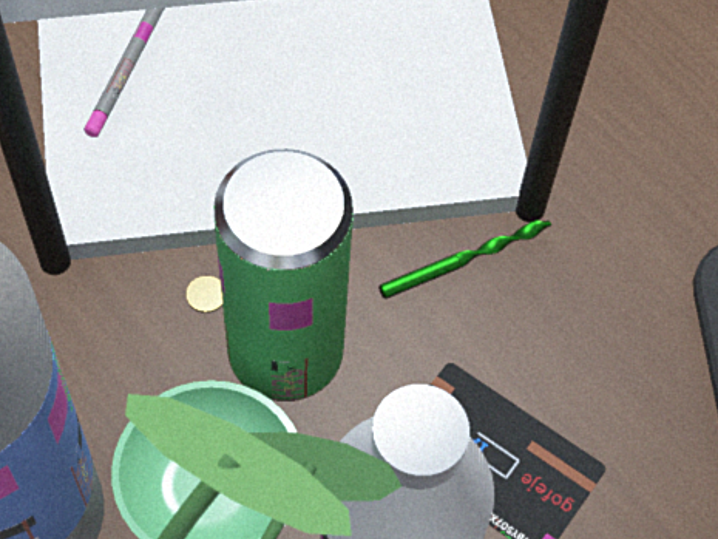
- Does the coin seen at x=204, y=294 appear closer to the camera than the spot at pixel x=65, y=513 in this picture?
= no
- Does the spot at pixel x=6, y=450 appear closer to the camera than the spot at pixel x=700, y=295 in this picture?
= yes
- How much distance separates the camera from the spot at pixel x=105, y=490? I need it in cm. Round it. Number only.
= 63
